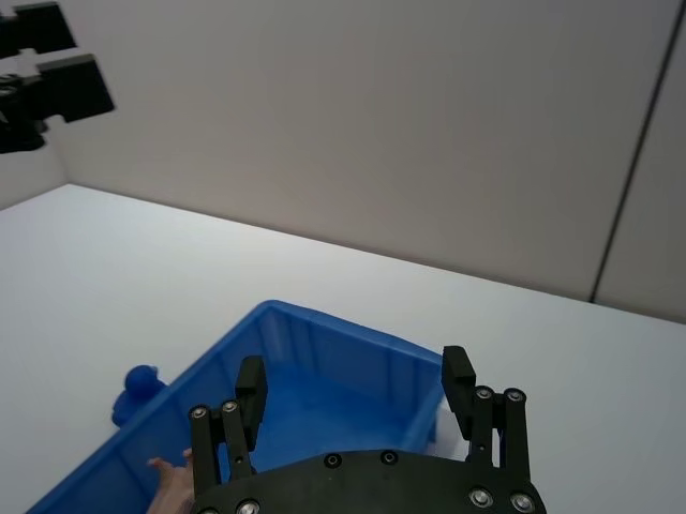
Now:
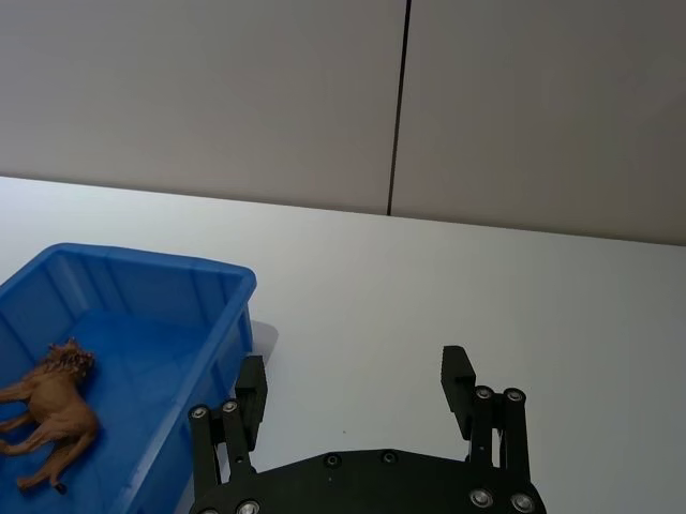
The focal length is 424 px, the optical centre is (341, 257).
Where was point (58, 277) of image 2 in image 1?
[265, 332]
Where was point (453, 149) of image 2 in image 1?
out of view
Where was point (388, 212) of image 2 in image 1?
[592, 298]
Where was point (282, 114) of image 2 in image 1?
[485, 186]
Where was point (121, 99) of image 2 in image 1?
[329, 163]
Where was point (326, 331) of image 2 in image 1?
hidden
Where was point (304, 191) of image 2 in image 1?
[496, 265]
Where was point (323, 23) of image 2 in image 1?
[547, 98]
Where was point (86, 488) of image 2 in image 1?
out of view
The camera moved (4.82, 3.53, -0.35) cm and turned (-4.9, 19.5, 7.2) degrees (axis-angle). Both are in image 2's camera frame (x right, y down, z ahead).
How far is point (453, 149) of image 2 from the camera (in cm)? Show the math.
Match in image 1: out of view, so can't triangulate
Estimated depth ~ 45.9 cm
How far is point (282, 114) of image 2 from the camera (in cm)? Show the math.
Match in image 1: (485, 186)
Lens distortion: small
Without the rotation = (485, 186) rotated by (4.9, -19.5, -7.2) degrees = (325, 144)
Parallax in x = 325 - 282 = 43 px
Pixels from centre = 325 - 341 = -16 px
Depth = (focal length * move right - pixels from centre * move ahead) / parallax = (424 * 4.82 - (-16) * (-0.35)) / 43 = (2043.68 - 5.6) / 43 = 2038.08 / 43 = 47.4 cm
